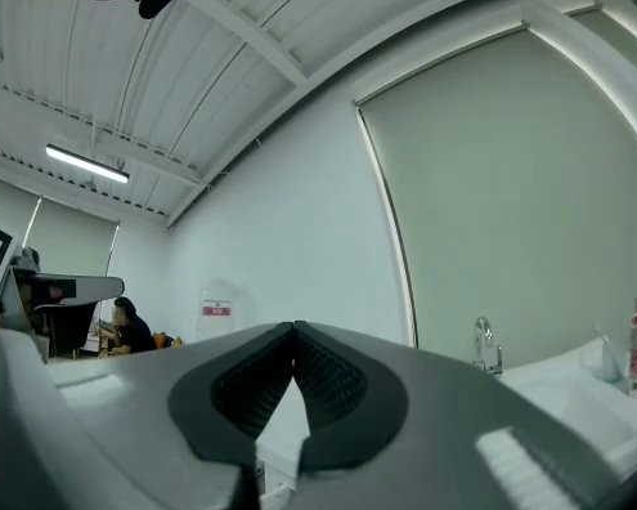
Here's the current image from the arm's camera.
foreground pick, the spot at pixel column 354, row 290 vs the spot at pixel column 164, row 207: the spot at pixel column 354, row 290
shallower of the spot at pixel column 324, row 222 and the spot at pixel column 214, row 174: the spot at pixel column 324, row 222
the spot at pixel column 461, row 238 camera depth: 77.7 centimeters
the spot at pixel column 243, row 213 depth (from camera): 161.9 centimeters
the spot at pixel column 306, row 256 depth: 108.7 centimeters
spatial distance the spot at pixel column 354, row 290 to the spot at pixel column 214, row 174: 217.3 centimeters
